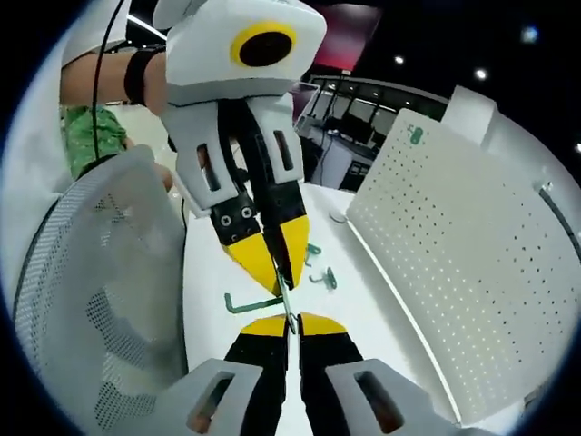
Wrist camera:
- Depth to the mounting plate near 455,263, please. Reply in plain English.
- The camera is separated from the mounting plate near 455,263 by 25.8cm.
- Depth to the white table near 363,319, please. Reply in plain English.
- The camera is separated from the white table near 363,319 by 30.0cm.
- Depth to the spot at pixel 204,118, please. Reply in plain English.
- The camera is separated from the spot at pixel 204,118 by 8.3cm.
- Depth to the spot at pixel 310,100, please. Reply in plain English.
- The camera is separated from the spot at pixel 310,100 by 64.4cm.
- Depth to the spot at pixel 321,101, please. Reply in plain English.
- The camera is separated from the spot at pixel 321,101 by 427.6cm.
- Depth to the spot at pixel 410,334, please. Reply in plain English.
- The camera is separated from the spot at pixel 410,334 by 29.3cm.
